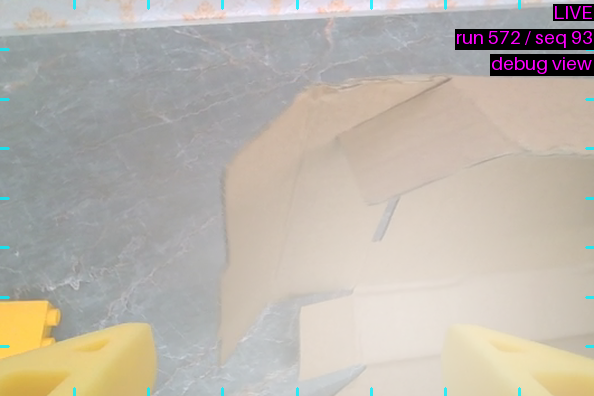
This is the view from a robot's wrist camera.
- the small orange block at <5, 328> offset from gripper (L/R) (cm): left: 16
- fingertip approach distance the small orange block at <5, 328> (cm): 10
